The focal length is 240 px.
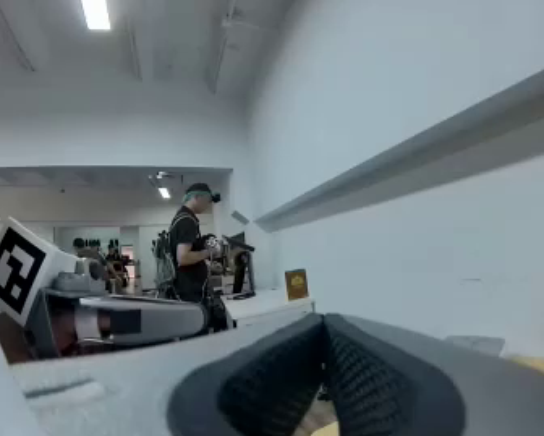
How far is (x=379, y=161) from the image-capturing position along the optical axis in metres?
0.960

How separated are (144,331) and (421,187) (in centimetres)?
99.4

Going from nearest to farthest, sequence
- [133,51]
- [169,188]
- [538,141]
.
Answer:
1. [538,141]
2. [133,51]
3. [169,188]

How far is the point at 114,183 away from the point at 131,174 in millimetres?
1944

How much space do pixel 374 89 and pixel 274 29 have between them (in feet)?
5.751

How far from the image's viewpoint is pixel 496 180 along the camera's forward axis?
1.846 feet

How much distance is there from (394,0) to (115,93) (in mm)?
3131

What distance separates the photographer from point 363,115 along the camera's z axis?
941mm

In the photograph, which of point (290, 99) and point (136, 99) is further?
point (136, 99)

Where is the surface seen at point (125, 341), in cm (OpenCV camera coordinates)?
(-11.8, 9.7, 17.8)

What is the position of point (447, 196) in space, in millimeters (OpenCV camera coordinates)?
(641, -67, 744)

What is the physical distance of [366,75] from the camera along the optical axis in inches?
35.51

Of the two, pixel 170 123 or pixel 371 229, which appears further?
pixel 170 123

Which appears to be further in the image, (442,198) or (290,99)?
(290,99)

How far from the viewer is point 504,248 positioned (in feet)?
1.807

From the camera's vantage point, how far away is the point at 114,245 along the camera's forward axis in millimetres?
4259

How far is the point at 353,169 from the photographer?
1.058m

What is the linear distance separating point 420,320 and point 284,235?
1537mm

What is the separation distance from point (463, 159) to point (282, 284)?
2.047 metres

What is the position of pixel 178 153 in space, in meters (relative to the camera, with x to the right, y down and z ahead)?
(-1.085, -0.720, 2.738)

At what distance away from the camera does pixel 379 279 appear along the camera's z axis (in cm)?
111.6

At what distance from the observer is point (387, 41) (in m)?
0.759

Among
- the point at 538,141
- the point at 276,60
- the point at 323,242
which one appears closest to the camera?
the point at 538,141
